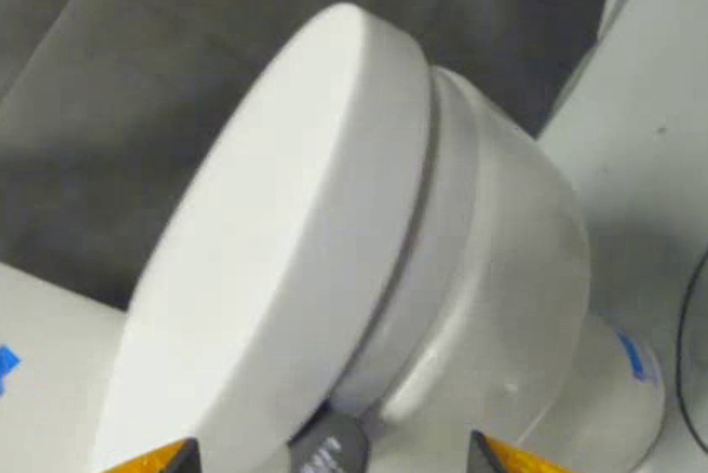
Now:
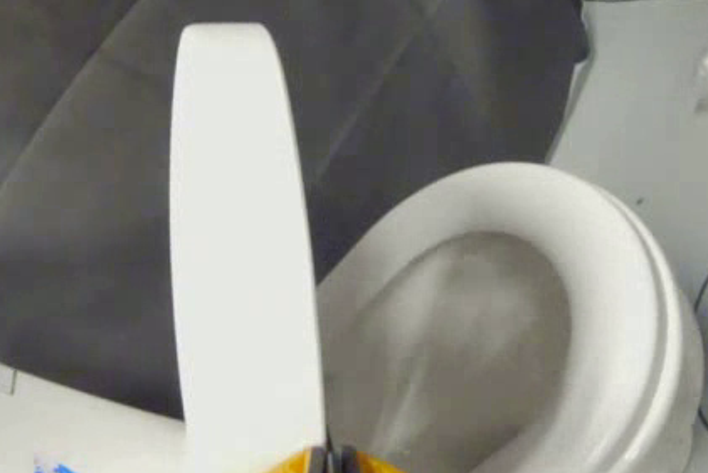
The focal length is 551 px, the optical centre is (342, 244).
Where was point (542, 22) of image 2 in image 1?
out of view
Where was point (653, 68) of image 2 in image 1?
out of view
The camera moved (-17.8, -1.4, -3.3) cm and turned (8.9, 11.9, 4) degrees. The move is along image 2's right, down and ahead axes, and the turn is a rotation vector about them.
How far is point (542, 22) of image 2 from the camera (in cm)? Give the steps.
In image 1: out of view, so can't triangulate
Estimated depth: about 89.5 cm
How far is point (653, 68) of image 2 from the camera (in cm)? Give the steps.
In image 1: out of view, so can't triangulate
Estimated depth: about 82.5 cm
